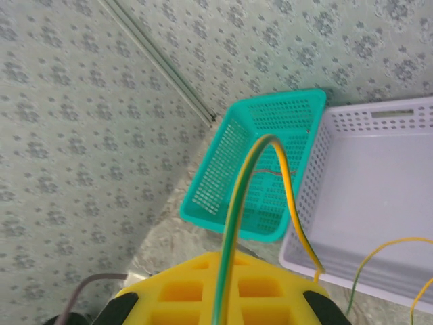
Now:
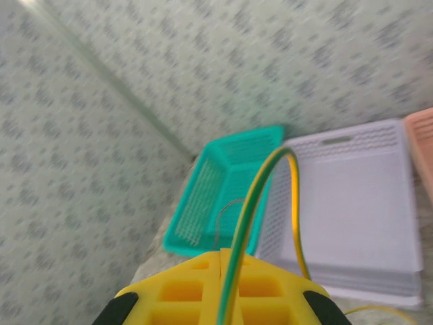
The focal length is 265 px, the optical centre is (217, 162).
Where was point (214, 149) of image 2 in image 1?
[241, 110]
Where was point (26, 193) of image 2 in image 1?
[34, 145]
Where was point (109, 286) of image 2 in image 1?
[121, 243]
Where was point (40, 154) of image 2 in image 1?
[49, 103]
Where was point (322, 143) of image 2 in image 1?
[370, 115]
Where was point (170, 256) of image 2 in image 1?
[185, 222]
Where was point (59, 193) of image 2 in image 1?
[69, 147]
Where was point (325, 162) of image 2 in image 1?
[371, 137]
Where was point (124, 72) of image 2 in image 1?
[144, 11]
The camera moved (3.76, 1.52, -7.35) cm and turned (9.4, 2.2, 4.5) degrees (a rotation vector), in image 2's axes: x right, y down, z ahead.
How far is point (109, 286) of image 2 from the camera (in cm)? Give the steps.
Same point in image 1: (121, 243)
Lens distortion: small
Without the rotation = (121, 243) rotated by (-9.4, -2.2, -4.5) degrees = (111, 304)
Disparity in y = 304 - 286 = 18 px
Pixels from centre = 304 - 162 = 142 px
Depth = (focal length * move down - pixels from centre * move ahead) / disparity = (265 * 1.52 - 142 * (-7.35)) / 18 = (402.8 - (-1043.7)) / 18 = 1446.5 / 18 = 80.4 cm
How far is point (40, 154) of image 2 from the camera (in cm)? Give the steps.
Same point in image 1: (49, 103)
Lens distortion: small
Without the rotation = (49, 103) rotated by (-9.4, -2.2, -4.5) degrees = (35, 160)
Disparity in y = 160 - 154 = 6 px, too small to triangulate
Depth ≈ 69.1 cm
